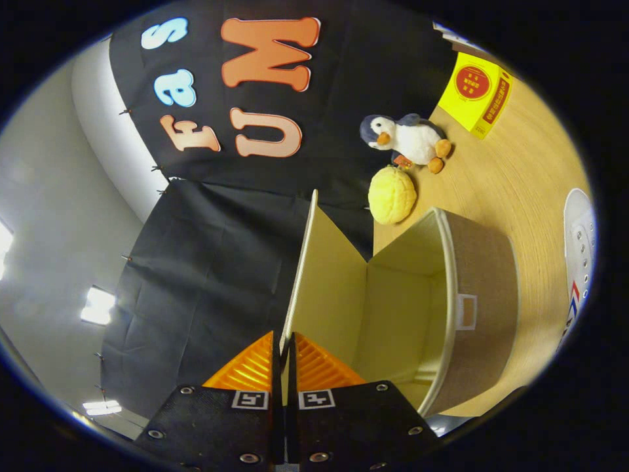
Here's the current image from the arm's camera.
Query: I need the actual distance from the spot at <362, 107> to the spot at <398, 204>, not the on-screen one.
Result: 40.4 cm
Query: Quick check: how far is the spot at <234, 208> from the spot at <288, 262>?
Result: 44.3 cm
Query: What's the camera depth reading for the spot at <450, 164>?
Result: 40.4 cm
Query: What's the z-distance of the spot at <413, 107> from the camera?
Result: 52.5 cm
